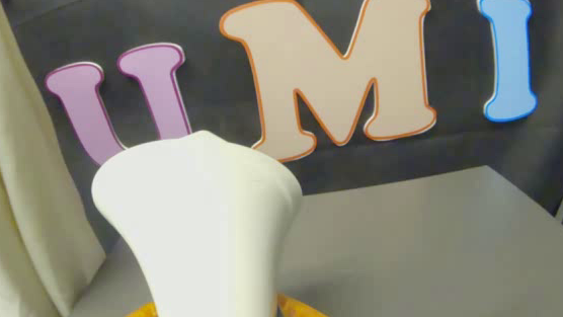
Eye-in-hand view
[request] ok so the grey bench at pixel [443, 259] and point [351, 222], which one is further away from the camera in this shot
[reply] Point [351, 222].
[request] How much distance separates the camera from point [364, 194]?
[reply] 45.5 centimetres.
[request] Can you tell how far point [317, 200] is from the camera?
[reply] 45.5 centimetres.
[request] What's the spatial distance between the grey bench at pixel [443, 259] and point [351, 222]?
[reply] 13.1 centimetres.
[request] what depth is point [107, 74] at
[reply] 46.8 centimetres.
